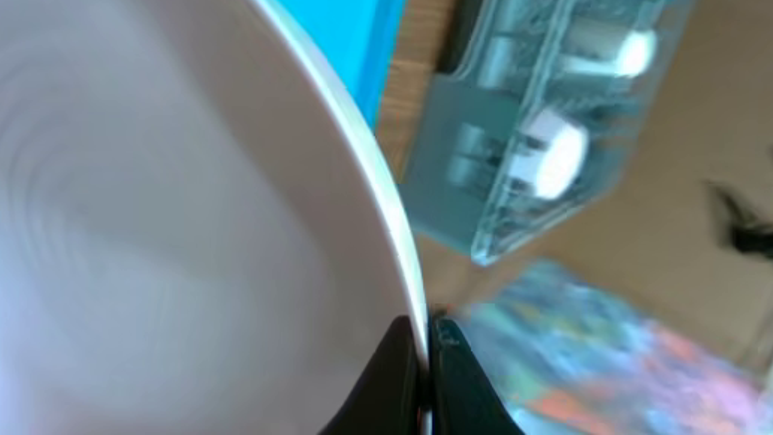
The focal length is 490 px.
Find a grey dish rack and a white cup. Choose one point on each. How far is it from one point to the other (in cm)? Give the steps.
Grey dish rack: at (471, 208), depth ≈ 47.1 cm
White cup: at (610, 51), depth ≈ 58.3 cm
Offset in the image plane ≈ 25.2 cm
Depth offset = 58.3 - 47.1 = 11.2 cm
Total distance = √(offset in the image plane² + depth offset²) = √(25.2² + 11.2²) = 27.6 cm
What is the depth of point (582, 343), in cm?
91.4
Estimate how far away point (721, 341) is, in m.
0.936
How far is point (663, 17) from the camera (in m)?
0.763
